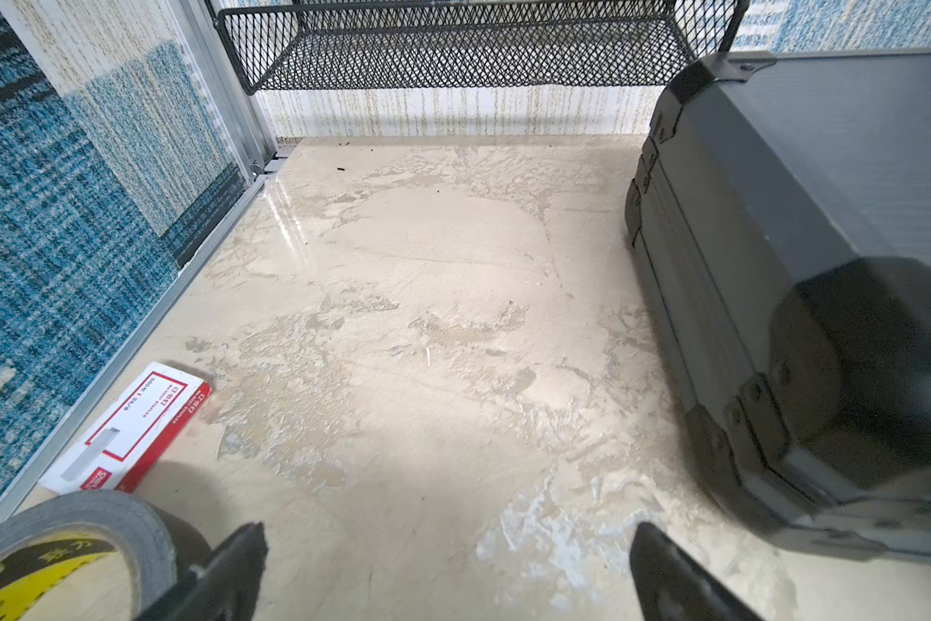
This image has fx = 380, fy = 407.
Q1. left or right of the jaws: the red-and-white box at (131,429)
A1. Left

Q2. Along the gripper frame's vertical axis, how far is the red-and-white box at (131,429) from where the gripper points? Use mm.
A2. 42 mm down

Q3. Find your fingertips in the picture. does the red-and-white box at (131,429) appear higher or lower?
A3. Higher

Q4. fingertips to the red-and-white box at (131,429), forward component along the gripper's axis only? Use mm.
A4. Around 85 mm

